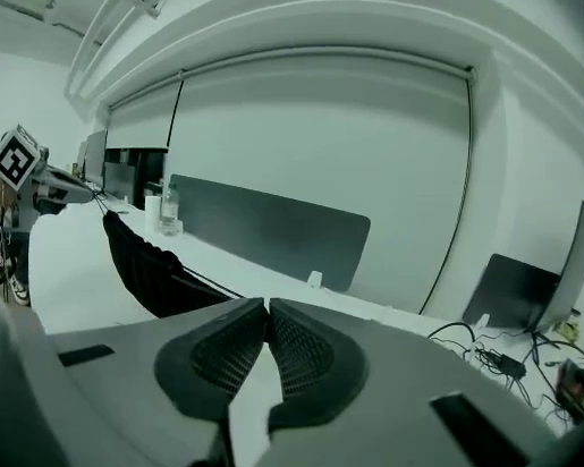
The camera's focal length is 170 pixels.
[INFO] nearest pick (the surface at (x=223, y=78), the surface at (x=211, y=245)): The surface at (x=211, y=245).
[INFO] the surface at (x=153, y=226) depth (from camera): 58.9 centimetres.
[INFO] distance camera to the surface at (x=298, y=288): 51.4 centimetres.
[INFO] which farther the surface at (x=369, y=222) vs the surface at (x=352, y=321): The surface at (x=369, y=222).
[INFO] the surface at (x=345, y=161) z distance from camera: 67.7 centimetres.
